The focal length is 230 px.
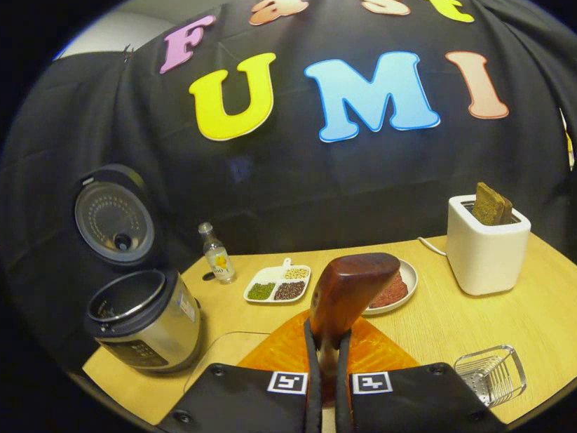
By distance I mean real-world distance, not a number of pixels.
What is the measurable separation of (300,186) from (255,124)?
10.62 inches

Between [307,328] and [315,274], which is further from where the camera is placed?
[315,274]

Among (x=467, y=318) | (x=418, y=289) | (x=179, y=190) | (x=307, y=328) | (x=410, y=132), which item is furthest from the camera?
(x=179, y=190)

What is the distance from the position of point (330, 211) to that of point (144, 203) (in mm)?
536

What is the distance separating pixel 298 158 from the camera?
67.2 cm

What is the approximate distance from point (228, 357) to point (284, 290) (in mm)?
238

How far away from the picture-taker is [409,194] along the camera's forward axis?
613 millimetres

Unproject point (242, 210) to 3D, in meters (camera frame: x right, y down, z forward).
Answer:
(-0.162, -0.025, 0.776)

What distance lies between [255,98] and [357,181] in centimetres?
44.7

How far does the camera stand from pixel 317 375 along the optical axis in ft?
0.232

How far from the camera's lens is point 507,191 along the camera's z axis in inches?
19.32

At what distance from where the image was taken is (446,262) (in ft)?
1.457

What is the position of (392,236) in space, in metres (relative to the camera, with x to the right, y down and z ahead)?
(0.339, 0.075, 0.674)

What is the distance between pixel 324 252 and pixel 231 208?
36.9 cm

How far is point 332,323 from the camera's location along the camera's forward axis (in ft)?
0.306

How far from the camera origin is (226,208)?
78.8 cm

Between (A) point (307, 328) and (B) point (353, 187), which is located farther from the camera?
(B) point (353, 187)

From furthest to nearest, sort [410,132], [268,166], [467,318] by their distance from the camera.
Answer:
[268,166] → [410,132] → [467,318]

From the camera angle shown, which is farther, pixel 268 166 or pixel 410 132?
pixel 268 166

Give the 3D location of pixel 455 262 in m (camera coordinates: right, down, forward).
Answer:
(0.365, 0.120, 0.384)

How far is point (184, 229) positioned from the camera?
85.7 cm

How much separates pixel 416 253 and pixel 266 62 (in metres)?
0.829

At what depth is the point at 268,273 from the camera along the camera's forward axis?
630 millimetres
